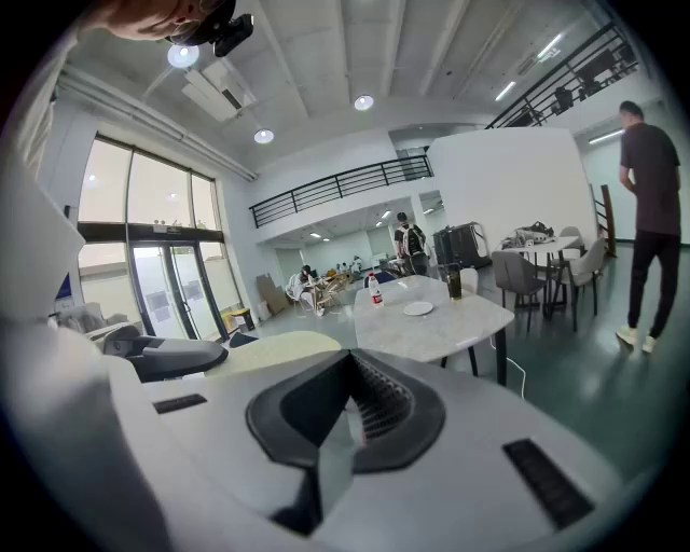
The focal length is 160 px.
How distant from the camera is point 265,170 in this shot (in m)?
4.42

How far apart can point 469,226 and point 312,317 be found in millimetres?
3930

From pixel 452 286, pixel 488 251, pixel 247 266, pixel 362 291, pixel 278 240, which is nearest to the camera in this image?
pixel 452 286

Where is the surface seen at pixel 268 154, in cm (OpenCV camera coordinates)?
(-253.0, -372.4, 416.4)

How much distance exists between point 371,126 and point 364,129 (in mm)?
219

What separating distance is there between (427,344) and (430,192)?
4.97 meters

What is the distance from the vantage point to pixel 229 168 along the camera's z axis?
140.20 inches

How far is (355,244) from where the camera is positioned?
616.8 centimetres

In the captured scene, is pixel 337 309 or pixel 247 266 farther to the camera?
pixel 247 266

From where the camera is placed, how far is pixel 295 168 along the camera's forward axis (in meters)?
4.36

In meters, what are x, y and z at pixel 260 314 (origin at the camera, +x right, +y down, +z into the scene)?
(-2.438, 1.134, 4.072)

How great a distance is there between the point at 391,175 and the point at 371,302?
4.52 m

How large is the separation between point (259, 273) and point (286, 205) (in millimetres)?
2201

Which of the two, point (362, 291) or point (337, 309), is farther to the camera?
point (337, 309)

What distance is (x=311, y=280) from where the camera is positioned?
3.27 meters

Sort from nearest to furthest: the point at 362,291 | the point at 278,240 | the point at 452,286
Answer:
the point at 452,286 → the point at 362,291 → the point at 278,240

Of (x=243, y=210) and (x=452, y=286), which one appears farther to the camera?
(x=243, y=210)

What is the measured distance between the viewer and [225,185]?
3648 mm

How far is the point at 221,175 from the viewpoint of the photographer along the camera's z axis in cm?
349.0

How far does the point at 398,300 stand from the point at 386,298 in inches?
4.27

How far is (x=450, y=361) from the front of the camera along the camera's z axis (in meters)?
1.25

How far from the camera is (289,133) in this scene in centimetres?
371.6

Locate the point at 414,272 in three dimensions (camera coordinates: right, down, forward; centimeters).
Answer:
(107.0, -1.2, 257.4)
